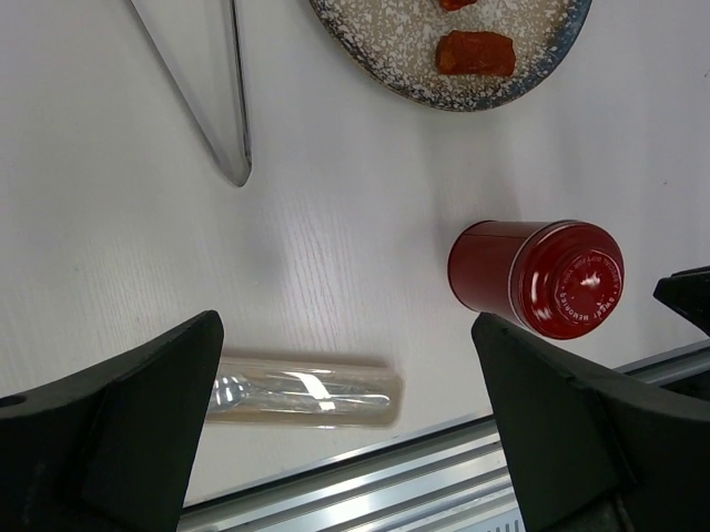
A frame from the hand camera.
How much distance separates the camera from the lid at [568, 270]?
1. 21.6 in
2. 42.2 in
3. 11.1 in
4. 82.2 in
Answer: 3
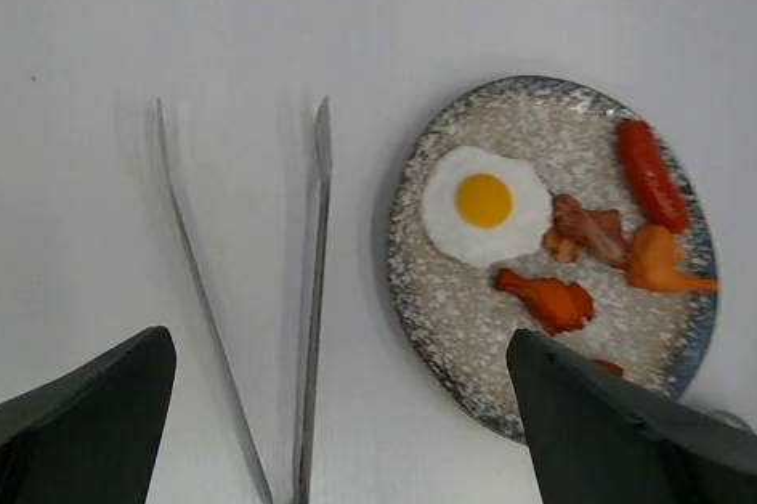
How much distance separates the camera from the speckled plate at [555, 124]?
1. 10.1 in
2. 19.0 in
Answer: 2
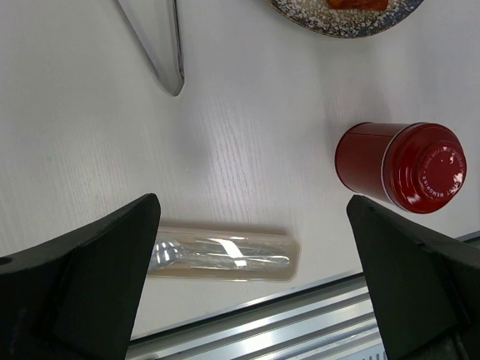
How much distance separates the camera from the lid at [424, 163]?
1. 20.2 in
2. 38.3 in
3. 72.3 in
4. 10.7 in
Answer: 4
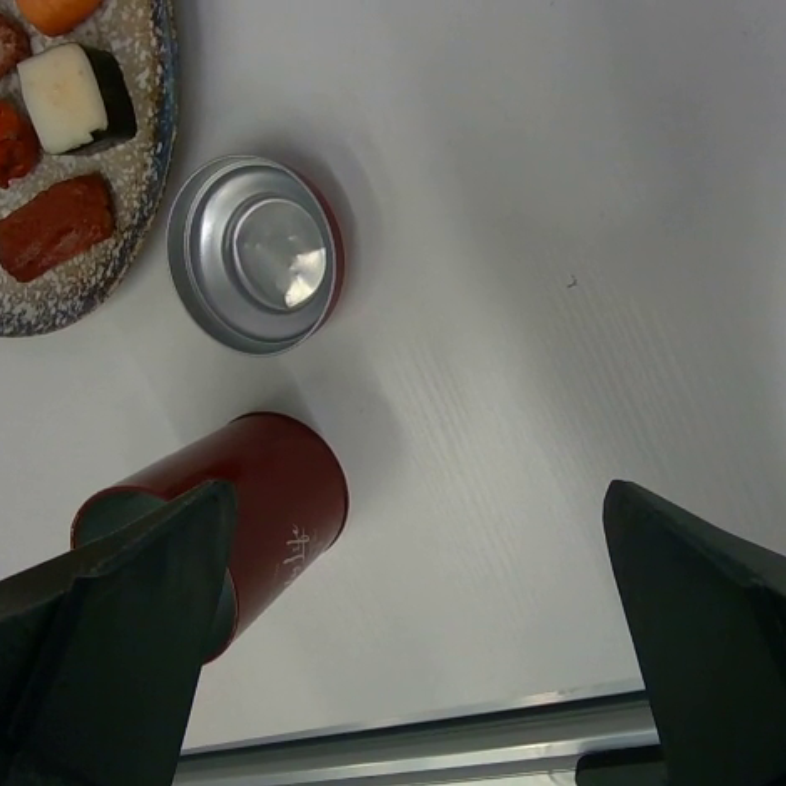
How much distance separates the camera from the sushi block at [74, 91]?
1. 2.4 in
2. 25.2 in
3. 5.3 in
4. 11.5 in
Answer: 4
